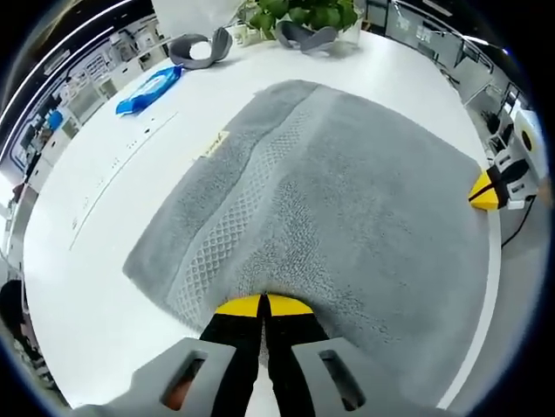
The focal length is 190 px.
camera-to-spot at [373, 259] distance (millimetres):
126
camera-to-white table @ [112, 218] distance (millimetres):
158
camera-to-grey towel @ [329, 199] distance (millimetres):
151
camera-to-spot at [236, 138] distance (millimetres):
192
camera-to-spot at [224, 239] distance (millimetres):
135
